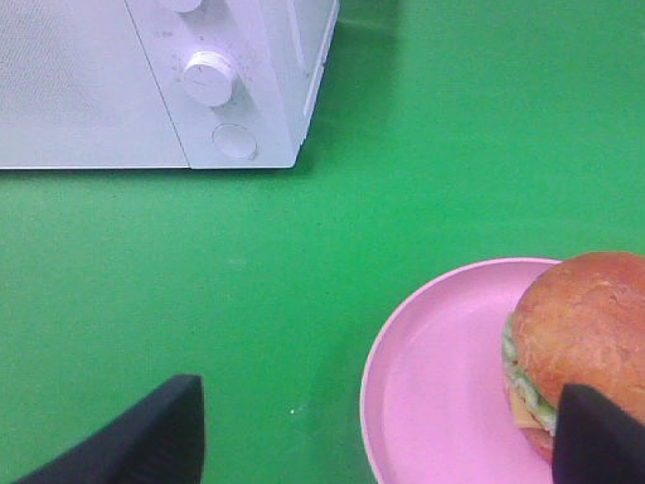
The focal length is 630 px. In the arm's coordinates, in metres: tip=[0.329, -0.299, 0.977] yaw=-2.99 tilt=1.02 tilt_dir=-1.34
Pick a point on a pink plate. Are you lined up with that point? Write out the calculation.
Pink plate: at (459, 474)
Going straight down, the gripper lands: below the picture
Gap right in the picture ~ 0.015 m
Gap up in the picture ~ 0.067 m
Picture right, in the arm's axes = (cos(yaw), sin(yaw)) = (cos(-2.99), sin(-2.99)) = (-0.989, -0.151)
Picture up, in the arm's axes = (-sin(yaw), cos(yaw)) = (0.151, -0.989)
Move = gap right * picture right + gap up * picture up = 0.015 * (-0.989, -0.151) + 0.067 * (0.151, -0.989) = (-0.005, -0.069) m
New position = tip + move = (0.329, -0.299) + (-0.005, -0.069) = (0.324, -0.368) m
Length of the move = sqrt((-0.005)**2 + (-0.069)**2) = 0.069 m
Lined up (within 0.02 m)? 0.069 >= 0.02, so no
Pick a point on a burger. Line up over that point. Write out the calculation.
Burger: at (610, 320)
Going straight down, the gripper lands: below the picture
Gap right in the picture ~ 0.091 m
Gap up in the picture ~ 0.107 m
Picture right, in the arm's axes = (cos(yaw), sin(yaw)) = (cos(-2.99), sin(-2.99)) = (-0.989, -0.151)
Picture up, in the arm's axes = (-sin(yaw), cos(yaw)) = (0.151, -0.989)
Move = gap right * picture right + gap up * picture up = 0.091 * (-0.989, -0.151) + 0.107 * (0.151, -0.989) = (-0.074, -0.120) m
New position = tip + move = (0.329, -0.299) + (-0.074, -0.120) = (0.255, -0.419) m
Length of the move = sqrt((-0.074)**2 + (-0.120)**2) = 0.141 m
Lined up already (within 0.02 m)? 0.141 >= 0.02, so no
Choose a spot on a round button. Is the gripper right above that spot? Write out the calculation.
Round button: at (207, 77)
Going straight down, the gripper lands: below the picture
Gap right in the picture ~ -0.141 m
Gap up in the picture ~ 0.332 m
Picture right, in the arm's axes = (cos(yaw), sin(yaw)) = (cos(-2.99), sin(-2.99)) = (-0.989, -0.151)
Picture up, in the arm's axes = (-sin(yaw), cos(yaw)) = (0.151, -0.989)
Move = gap right * picture right + gap up * picture up = -0.141 * (-0.989, -0.151) + 0.332 * (0.151, -0.989) = (0.190, -0.307) m
New position = tip + move = (0.329, -0.299) + (0.190, -0.307) = (0.519, -0.606) m
Length of the move = sqrt(0.190**2 + (-0.307)**2) = 0.361 m
Lined up (within 0.02 m)? 0.361 >= 0.02, so no
